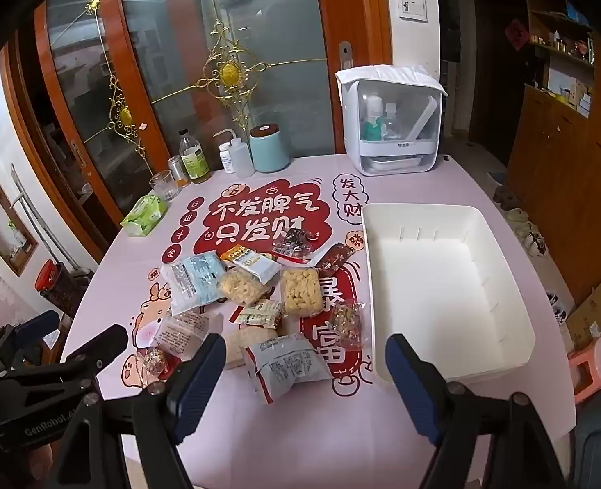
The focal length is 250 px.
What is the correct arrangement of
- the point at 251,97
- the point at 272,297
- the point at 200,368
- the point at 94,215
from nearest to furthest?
the point at 200,368
the point at 272,297
the point at 251,97
the point at 94,215

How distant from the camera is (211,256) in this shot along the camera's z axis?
501 millimetres

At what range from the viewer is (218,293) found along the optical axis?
42.7cm

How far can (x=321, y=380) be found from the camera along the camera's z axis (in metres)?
0.323

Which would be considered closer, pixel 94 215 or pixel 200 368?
pixel 200 368

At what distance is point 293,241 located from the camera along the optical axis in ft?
1.669

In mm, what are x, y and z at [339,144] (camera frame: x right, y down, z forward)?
(132, -345, 811)

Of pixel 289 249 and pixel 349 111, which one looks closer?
pixel 289 249

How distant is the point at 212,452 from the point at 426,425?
13.73 inches

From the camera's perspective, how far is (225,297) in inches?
16.26

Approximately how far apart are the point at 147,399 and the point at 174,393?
1.1 centimetres

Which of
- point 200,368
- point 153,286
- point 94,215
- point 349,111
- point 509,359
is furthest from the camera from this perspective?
point 94,215

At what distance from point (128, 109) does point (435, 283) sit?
1.072 m

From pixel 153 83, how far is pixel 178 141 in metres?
0.256

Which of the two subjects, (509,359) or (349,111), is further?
(349,111)

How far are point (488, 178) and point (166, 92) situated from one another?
2.612m

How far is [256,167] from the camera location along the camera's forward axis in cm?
76.8

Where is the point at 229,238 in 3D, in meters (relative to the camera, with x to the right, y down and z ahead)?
(-0.165, -0.016, 0.573)

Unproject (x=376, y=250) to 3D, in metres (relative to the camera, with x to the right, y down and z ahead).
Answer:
(0.148, 0.011, 0.477)

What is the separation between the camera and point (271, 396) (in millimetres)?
278

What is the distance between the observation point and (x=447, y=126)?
8.309ft

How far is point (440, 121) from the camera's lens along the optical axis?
55.0cm

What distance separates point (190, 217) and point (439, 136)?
74.0 cm
